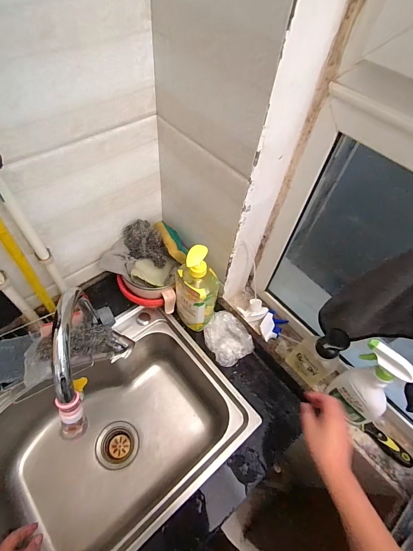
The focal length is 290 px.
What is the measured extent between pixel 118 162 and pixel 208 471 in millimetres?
651

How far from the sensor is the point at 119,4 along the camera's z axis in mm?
416

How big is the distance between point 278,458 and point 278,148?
1026 millimetres

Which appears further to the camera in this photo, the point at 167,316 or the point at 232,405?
the point at 167,316

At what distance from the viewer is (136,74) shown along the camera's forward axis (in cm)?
49.2

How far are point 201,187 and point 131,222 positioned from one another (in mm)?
215

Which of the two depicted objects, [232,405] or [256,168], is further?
[232,405]

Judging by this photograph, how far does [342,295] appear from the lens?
568 mm

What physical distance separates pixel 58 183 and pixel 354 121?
19.03 inches

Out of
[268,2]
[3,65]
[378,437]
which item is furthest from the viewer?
[378,437]

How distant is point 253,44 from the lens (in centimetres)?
35.2

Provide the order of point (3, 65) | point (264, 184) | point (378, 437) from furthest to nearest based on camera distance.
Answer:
point (378, 437) > point (264, 184) > point (3, 65)

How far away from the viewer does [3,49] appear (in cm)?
36.3

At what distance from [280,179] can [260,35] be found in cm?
23.0

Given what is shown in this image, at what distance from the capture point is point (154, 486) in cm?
70.3

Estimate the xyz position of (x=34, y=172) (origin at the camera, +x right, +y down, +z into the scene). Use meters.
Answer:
(-0.284, -0.167, 0.471)

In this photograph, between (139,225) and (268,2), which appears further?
(139,225)

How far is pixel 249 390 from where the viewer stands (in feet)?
3.648

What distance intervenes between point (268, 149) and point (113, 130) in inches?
11.22

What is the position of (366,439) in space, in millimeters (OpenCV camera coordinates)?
(357, 369, 641)

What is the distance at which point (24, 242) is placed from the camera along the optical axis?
543mm

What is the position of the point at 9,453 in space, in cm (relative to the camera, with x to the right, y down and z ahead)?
(-45.3, 41.0, 62.8)

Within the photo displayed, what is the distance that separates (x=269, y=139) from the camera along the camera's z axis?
42.6cm
